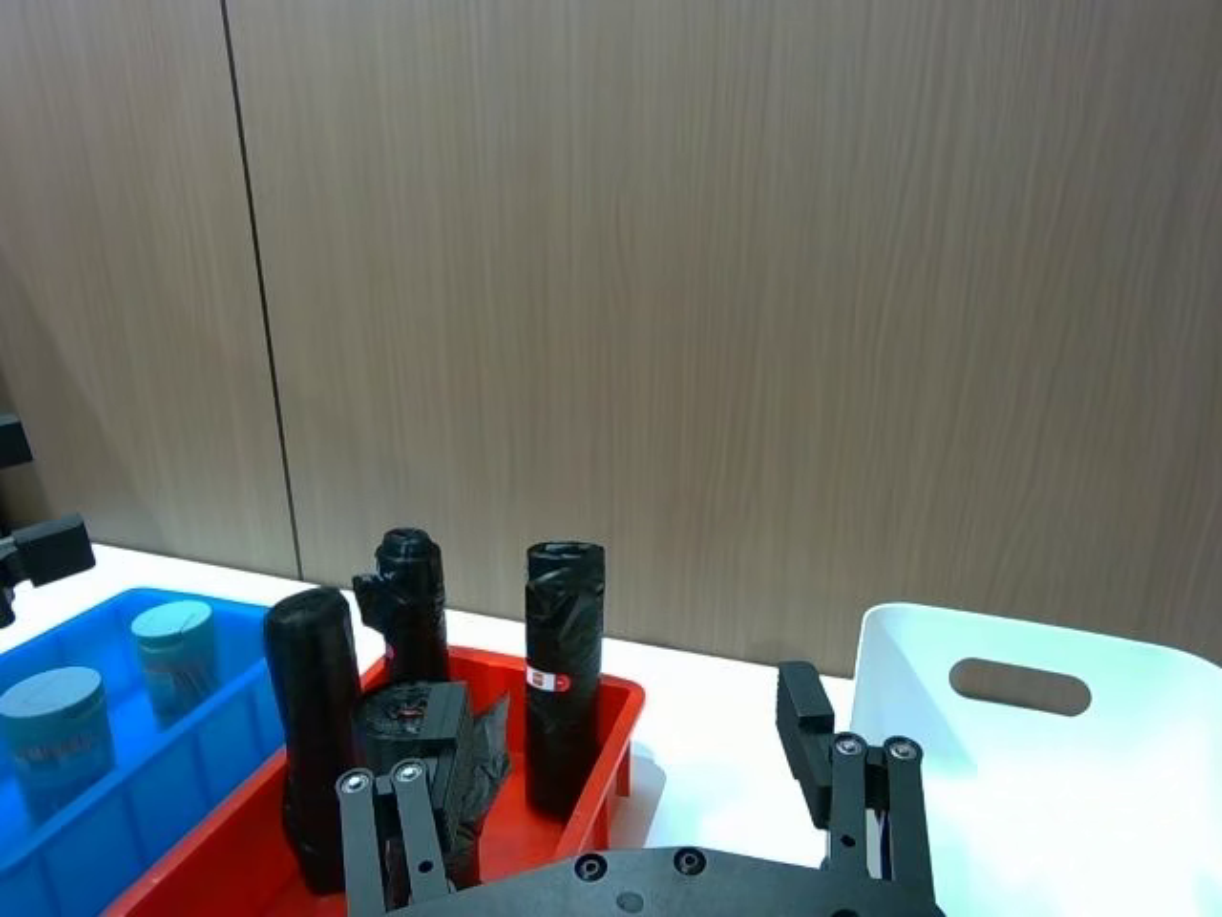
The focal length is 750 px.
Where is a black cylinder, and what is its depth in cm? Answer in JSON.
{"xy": [566, 572], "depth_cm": 41.8}
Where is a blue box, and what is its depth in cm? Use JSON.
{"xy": [69, 864], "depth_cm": 36.2}
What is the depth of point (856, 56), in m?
0.468
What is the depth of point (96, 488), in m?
0.791
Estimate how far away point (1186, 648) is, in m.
0.515
